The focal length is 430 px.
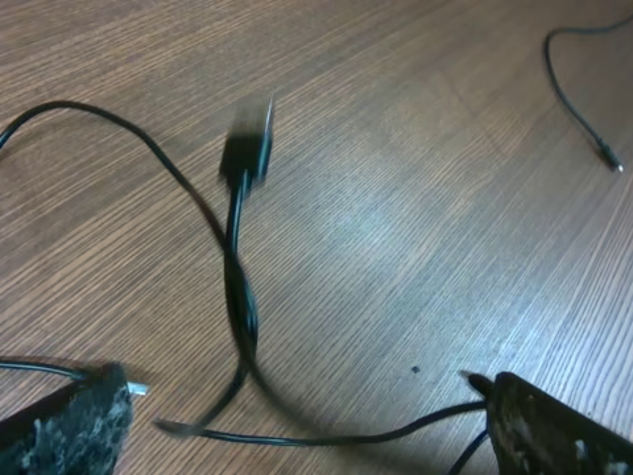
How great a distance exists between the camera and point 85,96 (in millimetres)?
234

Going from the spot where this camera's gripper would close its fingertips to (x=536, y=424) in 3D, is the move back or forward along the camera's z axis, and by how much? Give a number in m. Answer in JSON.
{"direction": "back", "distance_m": 0.018}

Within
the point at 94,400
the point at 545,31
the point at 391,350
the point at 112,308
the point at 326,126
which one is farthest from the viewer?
the point at 545,31

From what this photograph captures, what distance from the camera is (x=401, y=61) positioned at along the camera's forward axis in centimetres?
35.4

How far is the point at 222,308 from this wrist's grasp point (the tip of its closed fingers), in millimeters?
145

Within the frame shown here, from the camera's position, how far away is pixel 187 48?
0.27 meters

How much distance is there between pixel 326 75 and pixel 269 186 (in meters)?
0.11

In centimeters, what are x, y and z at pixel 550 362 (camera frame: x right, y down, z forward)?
(17.8, 9.5, 32.3)

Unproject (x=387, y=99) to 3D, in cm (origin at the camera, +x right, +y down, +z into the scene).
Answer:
(5.5, -10.7, 33.3)

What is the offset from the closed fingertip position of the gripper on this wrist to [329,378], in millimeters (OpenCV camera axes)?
(9, 47, 150)

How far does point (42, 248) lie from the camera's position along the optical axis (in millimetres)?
203

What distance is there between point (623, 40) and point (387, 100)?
0.43 meters

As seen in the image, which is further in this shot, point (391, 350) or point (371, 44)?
point (371, 44)

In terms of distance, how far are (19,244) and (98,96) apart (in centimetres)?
9.2

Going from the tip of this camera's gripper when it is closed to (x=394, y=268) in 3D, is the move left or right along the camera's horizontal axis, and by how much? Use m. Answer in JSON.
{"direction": "right", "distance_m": 0.054}

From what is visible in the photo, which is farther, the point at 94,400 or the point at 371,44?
the point at 371,44

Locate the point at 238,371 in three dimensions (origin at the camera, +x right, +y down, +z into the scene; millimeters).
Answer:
(-41, 71, 224)

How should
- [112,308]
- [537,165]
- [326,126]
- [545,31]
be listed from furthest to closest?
[545,31]
[537,165]
[326,126]
[112,308]

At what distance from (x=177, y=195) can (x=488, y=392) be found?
23.9 cm

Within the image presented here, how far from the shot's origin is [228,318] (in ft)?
0.76

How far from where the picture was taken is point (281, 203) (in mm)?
266

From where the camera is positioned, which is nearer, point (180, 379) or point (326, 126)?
point (180, 379)

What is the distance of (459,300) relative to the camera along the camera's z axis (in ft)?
1.00

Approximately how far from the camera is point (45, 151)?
21.7 centimetres

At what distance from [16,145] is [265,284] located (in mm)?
145

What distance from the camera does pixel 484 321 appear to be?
12.10 inches

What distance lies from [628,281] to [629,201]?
9.6 centimetres
